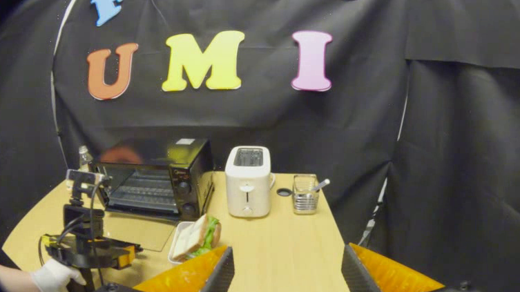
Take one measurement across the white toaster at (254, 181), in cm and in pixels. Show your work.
Actual size: about 13.7 cm
Endpoints: (226, 181), (273, 181)
Apparent size = 273 - 226 = 47 px
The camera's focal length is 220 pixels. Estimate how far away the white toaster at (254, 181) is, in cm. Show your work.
Distance from the camera = focal length * actual size / apparent size = 220 * 13.7 / 47 = 64.1 cm
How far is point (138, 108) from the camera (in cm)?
86.7
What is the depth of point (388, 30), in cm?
77.1
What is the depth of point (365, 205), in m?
1.170
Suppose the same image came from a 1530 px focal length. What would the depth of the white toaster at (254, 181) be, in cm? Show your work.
Distance from the camera = focal length * actual size / apparent size = 1530 * 13.7 / 47 = 446.0 cm
